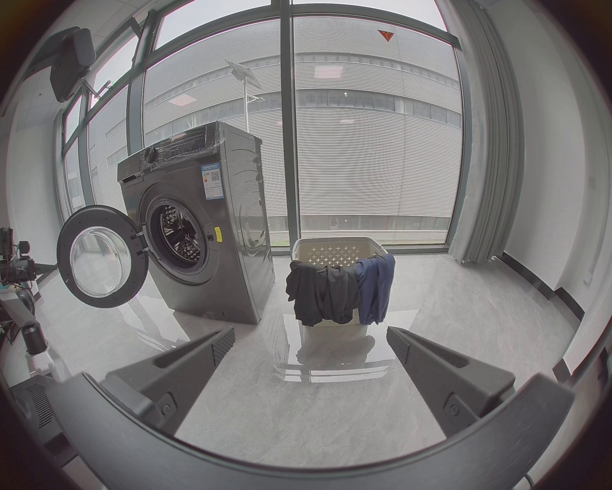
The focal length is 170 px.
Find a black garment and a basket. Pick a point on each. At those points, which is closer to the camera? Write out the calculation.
Black garment: at (326, 293), depth ≈ 56.2 cm
Basket: at (345, 250), depth ≈ 81.2 cm
Comparison: 56.2 < 81.2
Answer: black garment
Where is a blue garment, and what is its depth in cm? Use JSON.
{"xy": [375, 271], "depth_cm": 55.0}
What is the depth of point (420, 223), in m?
1.290
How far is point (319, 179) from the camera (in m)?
1.175
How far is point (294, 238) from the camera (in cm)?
121.5
